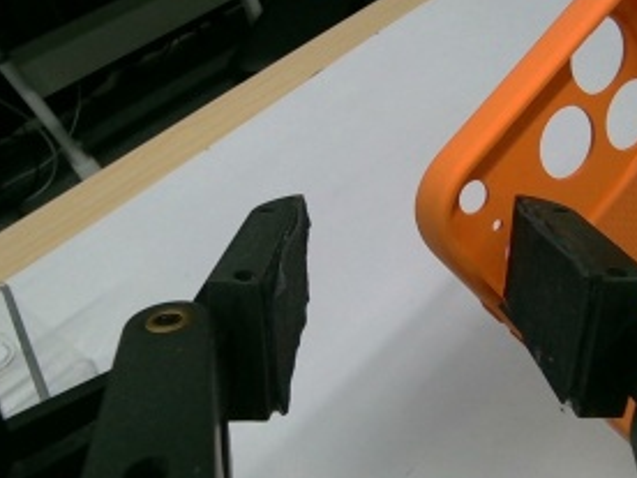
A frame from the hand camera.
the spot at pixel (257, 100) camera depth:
49.6 cm.
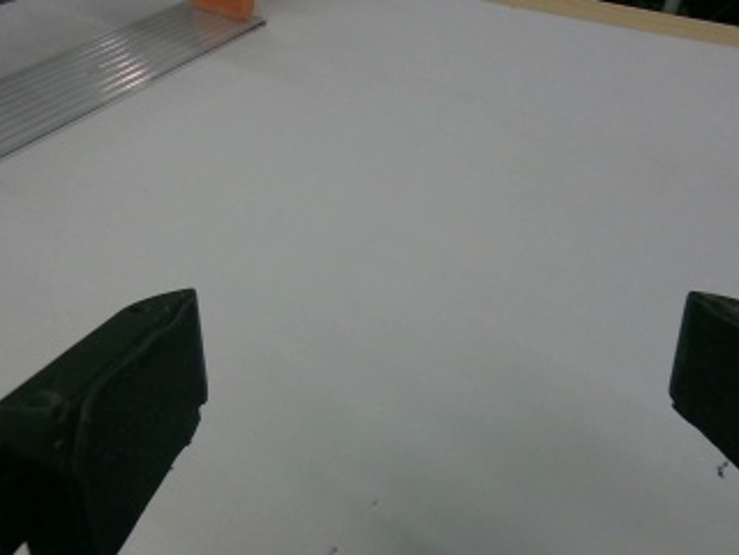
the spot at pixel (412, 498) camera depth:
15.5 cm.
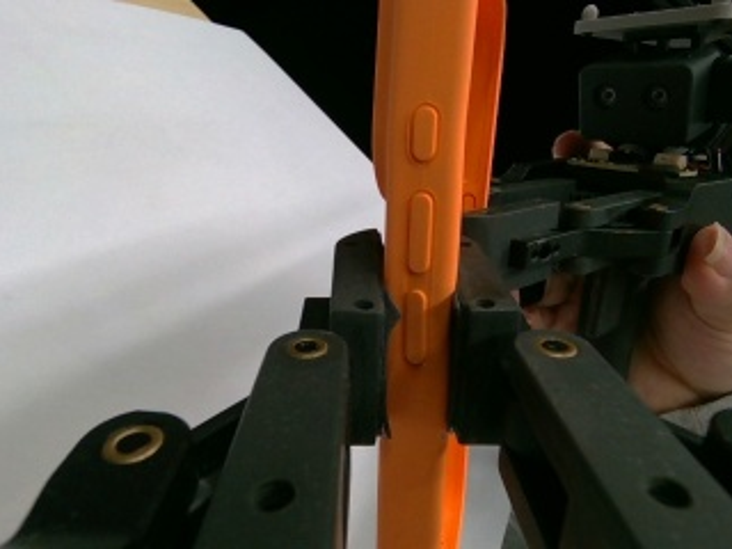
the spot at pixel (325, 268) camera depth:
36.9 cm.
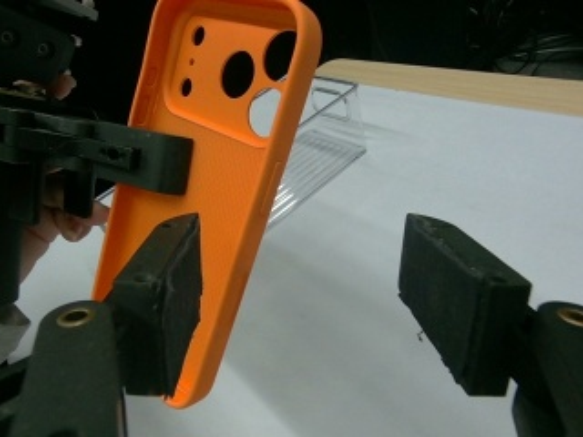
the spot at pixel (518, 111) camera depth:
39.1 cm.
